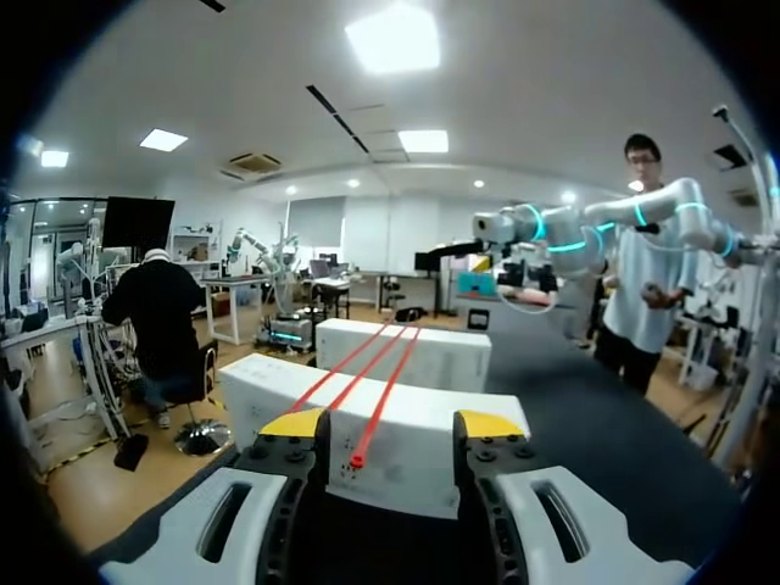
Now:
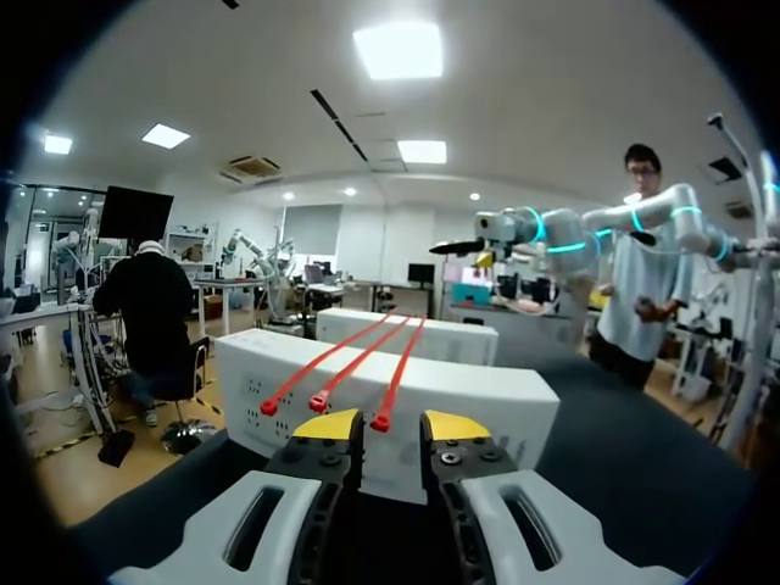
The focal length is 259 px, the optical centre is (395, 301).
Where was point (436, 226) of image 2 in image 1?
[442, 213]
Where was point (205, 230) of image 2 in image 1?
[209, 229]
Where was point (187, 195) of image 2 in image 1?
[189, 195]
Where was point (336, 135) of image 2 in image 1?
[336, 129]
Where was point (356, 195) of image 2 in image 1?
[359, 186]
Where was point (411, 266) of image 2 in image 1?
[417, 255]
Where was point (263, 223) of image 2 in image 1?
[268, 218]
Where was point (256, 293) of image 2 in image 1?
[263, 288]
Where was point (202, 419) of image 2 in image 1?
[215, 418]
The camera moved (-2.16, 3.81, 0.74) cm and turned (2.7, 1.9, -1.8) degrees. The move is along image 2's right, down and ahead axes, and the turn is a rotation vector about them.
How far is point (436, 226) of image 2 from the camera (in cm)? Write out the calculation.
Same point in image 1: (442, 213)
Lens distortion: small
Corrected for the turn = (442, 213) rotated by (-2.7, -1.9, 1.8) degrees = (435, 228)
Shift in y = 228 - 226 = 2 px, too small to triangulate
Estimated depth ~ 519.9 cm
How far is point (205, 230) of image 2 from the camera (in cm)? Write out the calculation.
Same point in image 1: (209, 229)
Lens distortion: too large to triangulate
Estimated depth ~ 363.8 cm
